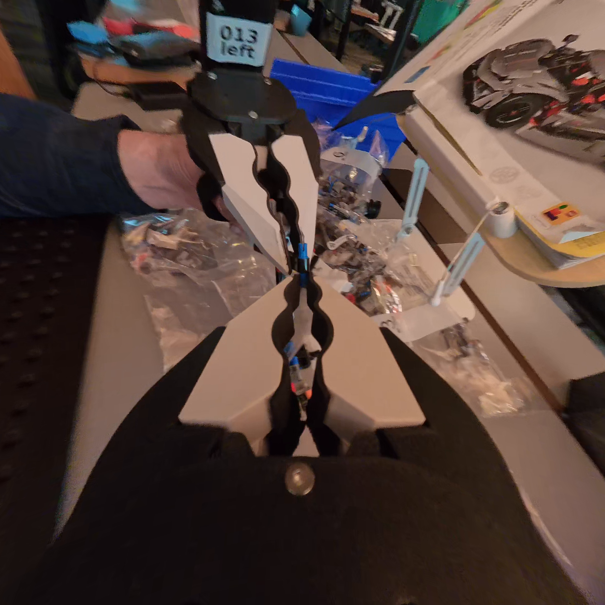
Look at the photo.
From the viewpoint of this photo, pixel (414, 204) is 39.8 cm away.
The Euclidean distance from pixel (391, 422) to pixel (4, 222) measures 42.7 cm.
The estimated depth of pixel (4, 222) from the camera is 27.9 cm.
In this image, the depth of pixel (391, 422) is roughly 6.4 cm.
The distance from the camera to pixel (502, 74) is 24.8 cm.
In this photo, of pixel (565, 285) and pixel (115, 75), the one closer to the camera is pixel (565, 285).
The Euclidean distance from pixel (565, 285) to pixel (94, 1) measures 142.7 cm.
